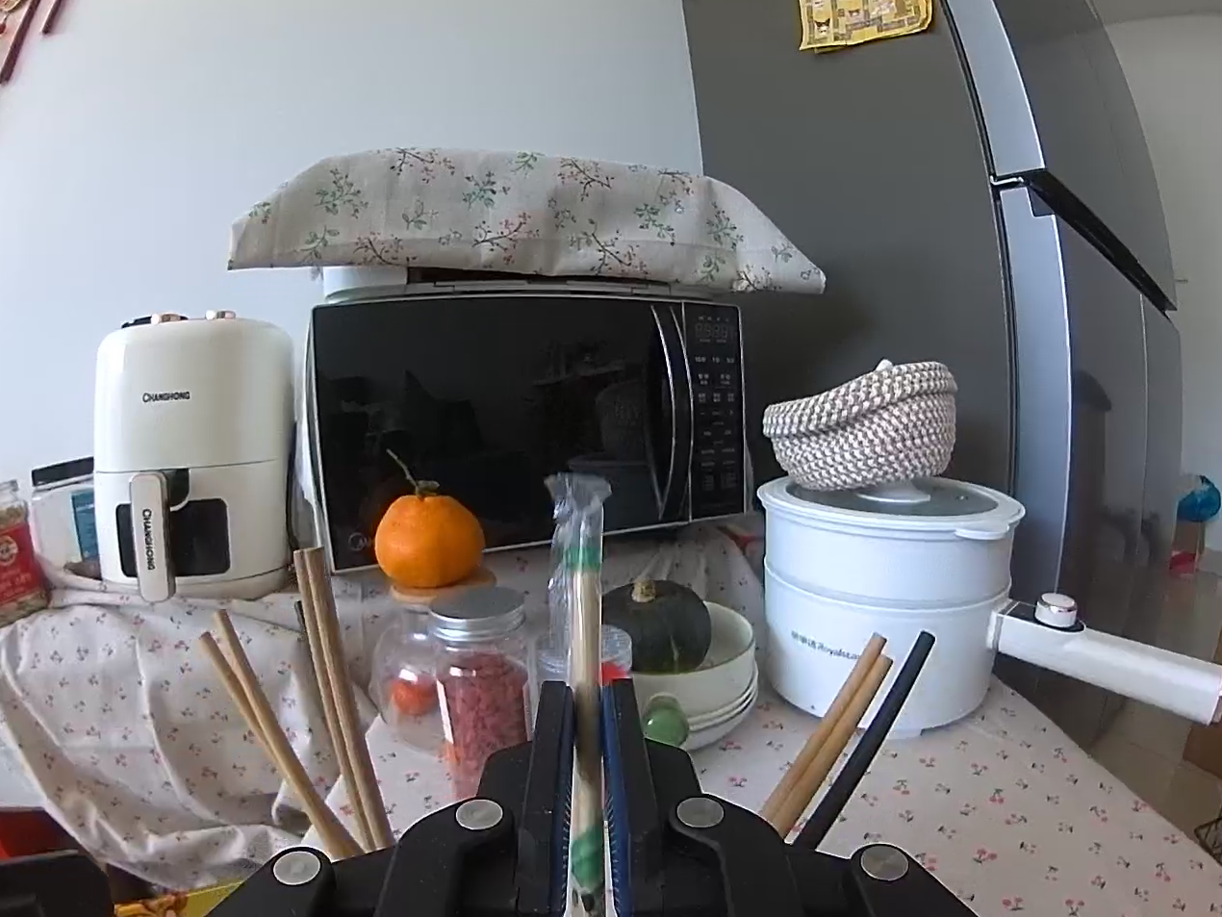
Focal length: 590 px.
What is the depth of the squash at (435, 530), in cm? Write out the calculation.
True size ≈ 7.9 cm
Opposite edges: (382, 517), (483, 542)
Size in pixels = √((483 − 382)² + (542 − 517)²) = 104 px
Distance = focal length × true size / size in pixels = 590 × 7.9 / 104 = 44.8 cm
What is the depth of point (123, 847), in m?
0.410
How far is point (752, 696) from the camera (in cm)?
44.3
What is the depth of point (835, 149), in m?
0.611
